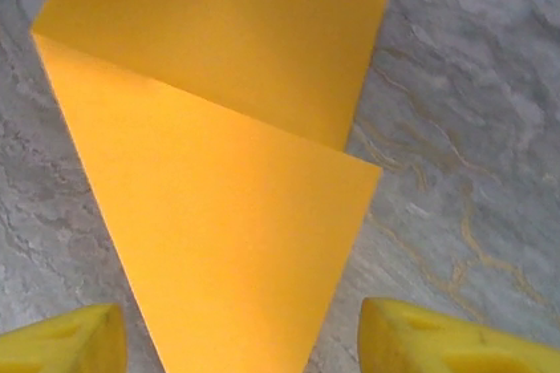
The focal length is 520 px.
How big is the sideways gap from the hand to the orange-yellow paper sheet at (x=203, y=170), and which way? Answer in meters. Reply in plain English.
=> For the orange-yellow paper sheet at (x=203, y=170): 0.009 metres to the left.
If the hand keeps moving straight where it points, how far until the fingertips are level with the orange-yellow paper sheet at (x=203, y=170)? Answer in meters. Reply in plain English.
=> Close to 0.043 metres.
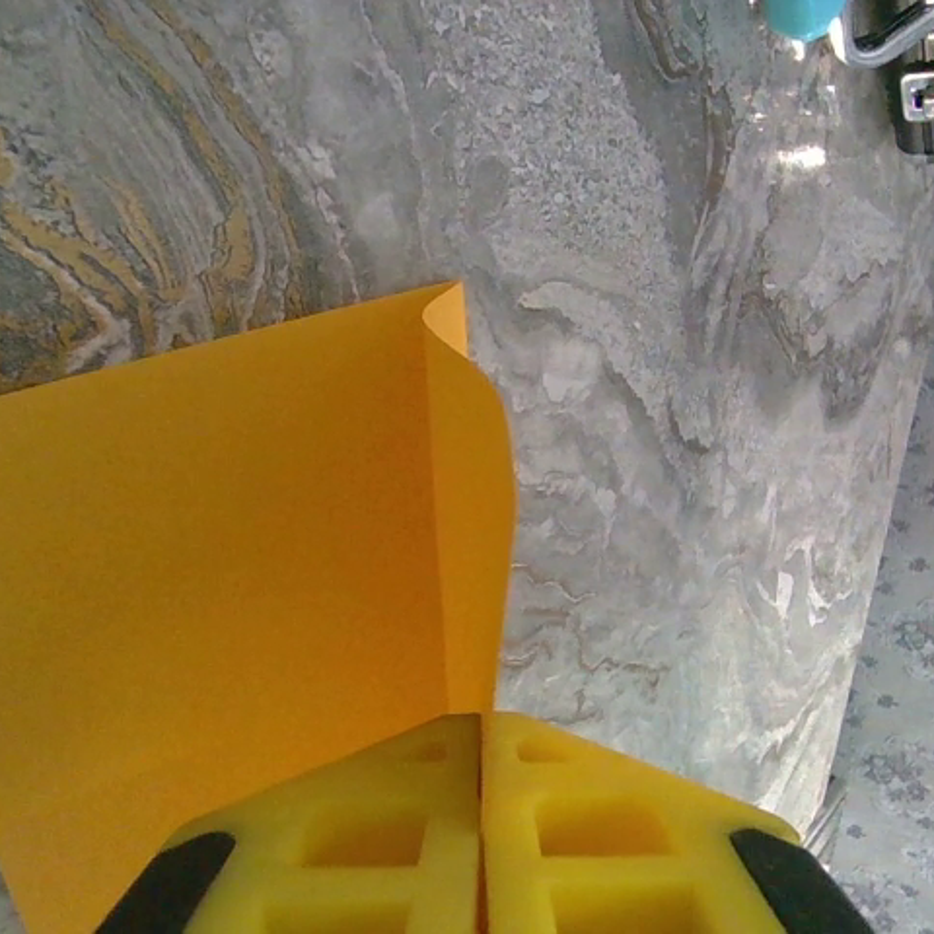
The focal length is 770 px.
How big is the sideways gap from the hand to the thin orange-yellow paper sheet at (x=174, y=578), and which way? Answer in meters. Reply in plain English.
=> For the thin orange-yellow paper sheet: 0.042 metres to the left.
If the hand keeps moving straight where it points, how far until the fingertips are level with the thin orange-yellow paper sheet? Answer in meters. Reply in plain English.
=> Close to 0.019 metres.
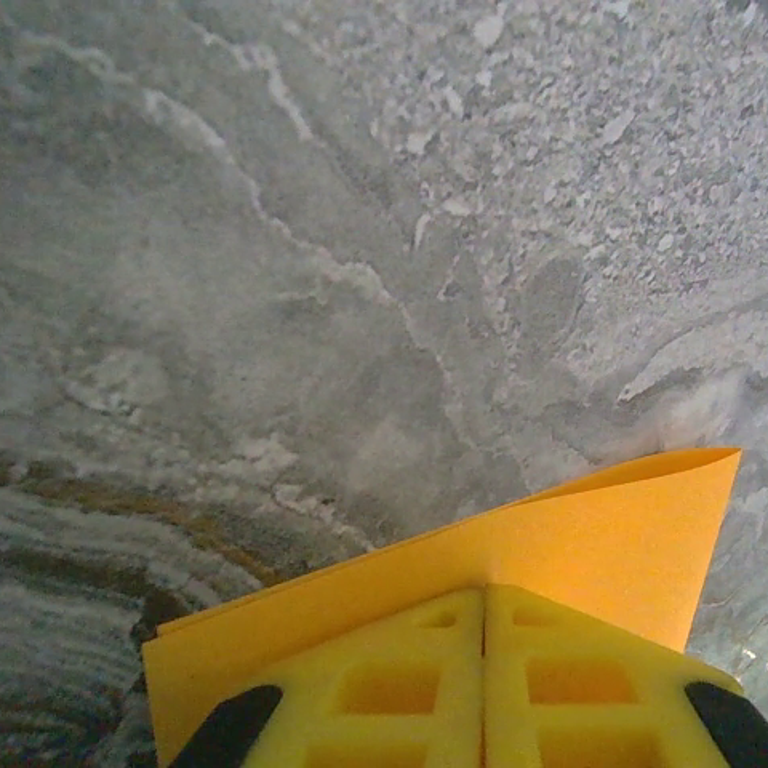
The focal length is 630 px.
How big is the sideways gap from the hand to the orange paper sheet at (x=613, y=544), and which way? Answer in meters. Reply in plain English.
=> For the orange paper sheet: 0.023 metres to the right.
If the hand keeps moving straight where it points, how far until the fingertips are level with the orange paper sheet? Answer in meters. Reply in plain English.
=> Close to 0.016 metres.
